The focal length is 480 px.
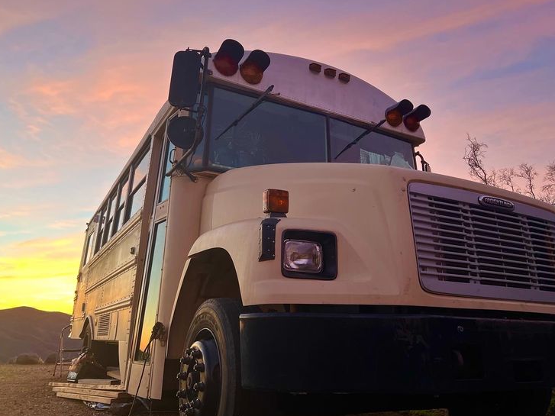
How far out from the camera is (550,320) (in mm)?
2452

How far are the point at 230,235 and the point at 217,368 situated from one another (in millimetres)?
666

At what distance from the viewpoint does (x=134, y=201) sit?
4885 mm

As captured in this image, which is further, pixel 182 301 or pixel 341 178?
pixel 182 301

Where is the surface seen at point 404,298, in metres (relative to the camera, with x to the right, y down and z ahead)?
(0.55, 0.39, 2.05)

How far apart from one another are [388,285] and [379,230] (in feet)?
0.84

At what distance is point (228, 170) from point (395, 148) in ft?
5.33

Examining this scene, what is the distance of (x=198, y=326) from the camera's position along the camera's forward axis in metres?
2.64

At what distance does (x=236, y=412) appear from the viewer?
2172 mm

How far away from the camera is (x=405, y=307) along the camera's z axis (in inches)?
81.9

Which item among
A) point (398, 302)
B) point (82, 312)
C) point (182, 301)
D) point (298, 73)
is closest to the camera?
point (398, 302)

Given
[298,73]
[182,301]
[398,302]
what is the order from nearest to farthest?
[398,302] → [182,301] → [298,73]

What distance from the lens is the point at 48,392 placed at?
6.75 metres

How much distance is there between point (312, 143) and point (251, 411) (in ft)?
6.43

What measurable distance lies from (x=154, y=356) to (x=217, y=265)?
0.81 meters

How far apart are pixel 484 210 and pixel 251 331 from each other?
1.29 meters

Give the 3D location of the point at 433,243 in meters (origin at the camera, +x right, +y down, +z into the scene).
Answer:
(0.70, 0.16, 2.17)

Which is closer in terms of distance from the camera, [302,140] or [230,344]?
[230,344]

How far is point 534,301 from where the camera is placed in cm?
240

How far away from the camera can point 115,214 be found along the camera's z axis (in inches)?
236

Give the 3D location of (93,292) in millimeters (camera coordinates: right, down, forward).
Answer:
(-2580, 1188, 6808)

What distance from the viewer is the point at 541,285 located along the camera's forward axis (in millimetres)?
2486

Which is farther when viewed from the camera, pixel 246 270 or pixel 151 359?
pixel 151 359
